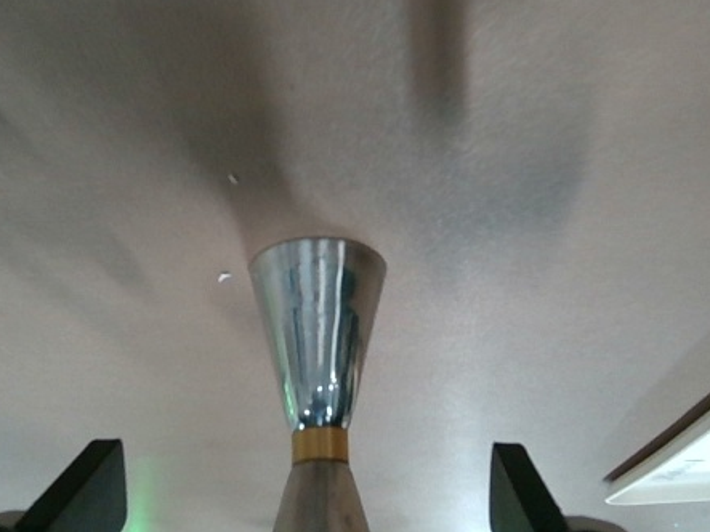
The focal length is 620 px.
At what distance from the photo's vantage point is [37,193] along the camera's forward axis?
0.146 meters

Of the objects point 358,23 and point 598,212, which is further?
point 598,212

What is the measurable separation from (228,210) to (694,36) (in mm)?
108

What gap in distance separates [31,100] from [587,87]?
11.1 cm

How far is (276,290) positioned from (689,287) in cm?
13.6

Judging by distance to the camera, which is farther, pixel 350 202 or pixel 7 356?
pixel 7 356

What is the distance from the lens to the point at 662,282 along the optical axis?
0.201 metres

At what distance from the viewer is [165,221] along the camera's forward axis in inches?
6.29

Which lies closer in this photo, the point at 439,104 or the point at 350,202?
the point at 439,104

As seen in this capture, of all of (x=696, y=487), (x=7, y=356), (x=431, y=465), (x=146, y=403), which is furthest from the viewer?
(x=696, y=487)

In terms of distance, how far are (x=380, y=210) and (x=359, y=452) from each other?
0.873ft

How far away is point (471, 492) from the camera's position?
541 millimetres

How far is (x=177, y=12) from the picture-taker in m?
0.104

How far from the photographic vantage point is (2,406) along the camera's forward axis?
11.21 inches

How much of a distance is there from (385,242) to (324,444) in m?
0.056

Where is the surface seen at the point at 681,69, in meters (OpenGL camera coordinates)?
(0.064, 0.039, -0.121)

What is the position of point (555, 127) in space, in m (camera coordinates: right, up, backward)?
(0.043, 0.030, -0.134)

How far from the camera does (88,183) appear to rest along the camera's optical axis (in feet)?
0.473

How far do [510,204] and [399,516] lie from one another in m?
0.569

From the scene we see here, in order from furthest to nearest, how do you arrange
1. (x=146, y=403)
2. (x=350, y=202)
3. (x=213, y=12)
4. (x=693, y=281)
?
(x=146, y=403) → (x=693, y=281) → (x=350, y=202) → (x=213, y=12)

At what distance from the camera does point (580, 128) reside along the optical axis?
0.135m

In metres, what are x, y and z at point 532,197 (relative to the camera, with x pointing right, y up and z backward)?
(0.045, 0.017, -0.157)

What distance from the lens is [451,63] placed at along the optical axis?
0.384 ft
